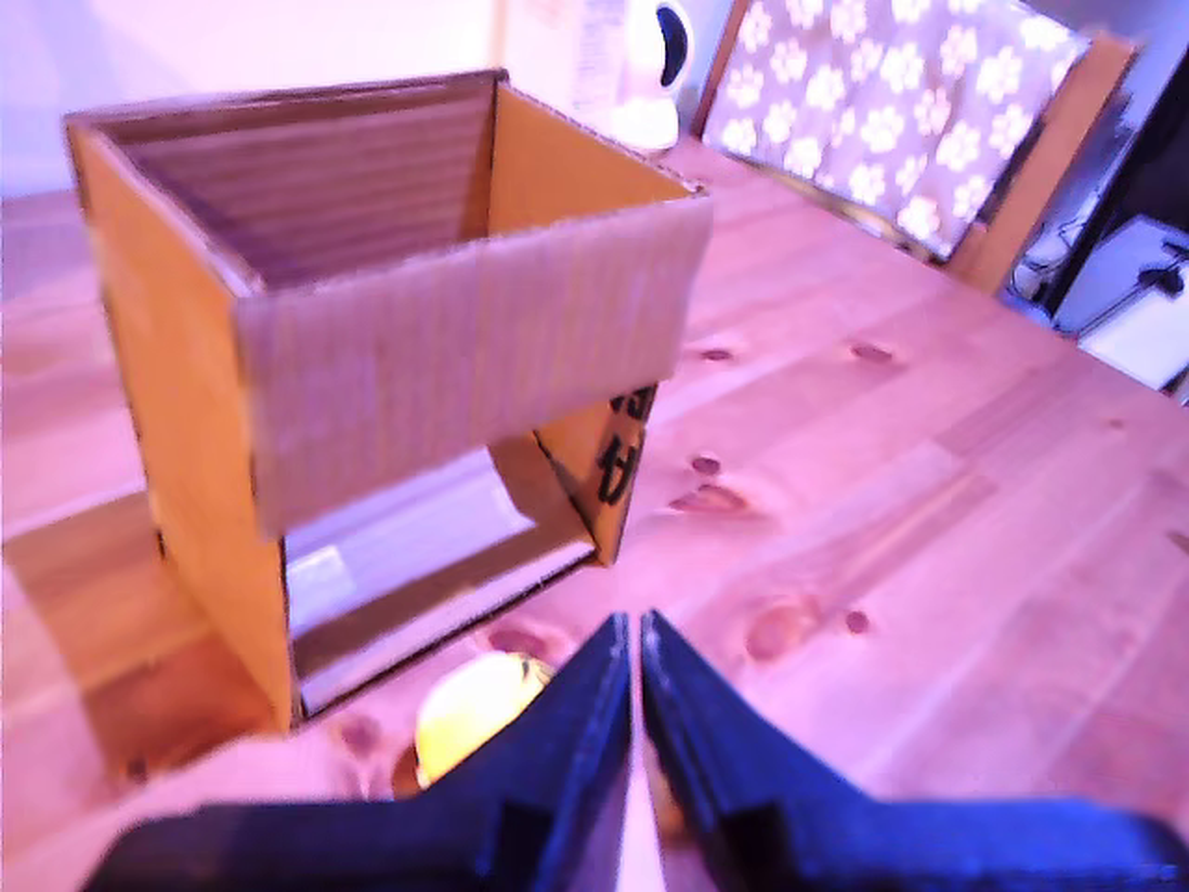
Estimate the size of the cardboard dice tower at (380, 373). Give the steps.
Real size ≈ 18.8 cm
Endpoints: (135, 430), (686, 303)
Apparent size = √((686 - 135)² + (430 - 303)²) = 565 px
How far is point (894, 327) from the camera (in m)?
0.567
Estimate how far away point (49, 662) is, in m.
0.293
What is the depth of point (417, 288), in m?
0.201
